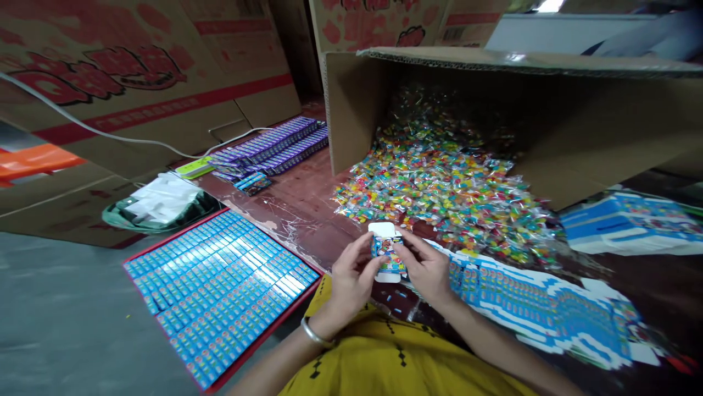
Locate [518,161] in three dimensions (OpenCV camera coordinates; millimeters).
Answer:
(434, -125, 457)

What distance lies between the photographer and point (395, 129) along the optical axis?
0.562m

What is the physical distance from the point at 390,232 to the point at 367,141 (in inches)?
14.45

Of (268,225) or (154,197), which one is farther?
(154,197)

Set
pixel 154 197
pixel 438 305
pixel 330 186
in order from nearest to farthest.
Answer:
pixel 438 305
pixel 330 186
pixel 154 197

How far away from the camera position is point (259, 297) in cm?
48.2

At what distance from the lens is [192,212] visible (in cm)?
86.3

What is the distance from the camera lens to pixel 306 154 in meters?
0.617

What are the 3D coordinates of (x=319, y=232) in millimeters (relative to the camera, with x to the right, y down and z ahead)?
(-88, 118, 422)

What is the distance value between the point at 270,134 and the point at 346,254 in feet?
1.856

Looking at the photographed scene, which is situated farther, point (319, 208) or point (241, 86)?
point (241, 86)

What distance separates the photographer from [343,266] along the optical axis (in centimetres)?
25.8

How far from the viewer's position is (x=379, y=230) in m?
0.297

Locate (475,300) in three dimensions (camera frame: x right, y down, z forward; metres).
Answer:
(0.222, 0.254, 0.319)

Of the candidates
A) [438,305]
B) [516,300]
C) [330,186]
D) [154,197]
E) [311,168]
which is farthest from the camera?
[154,197]

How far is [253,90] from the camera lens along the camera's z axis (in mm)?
655

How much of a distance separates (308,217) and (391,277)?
10.60 inches

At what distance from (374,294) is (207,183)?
25.51 inches

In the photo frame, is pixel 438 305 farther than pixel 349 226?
No

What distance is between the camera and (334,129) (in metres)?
0.359

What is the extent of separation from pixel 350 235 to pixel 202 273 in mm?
522

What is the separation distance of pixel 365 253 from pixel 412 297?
15.2cm

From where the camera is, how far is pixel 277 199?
0.497m
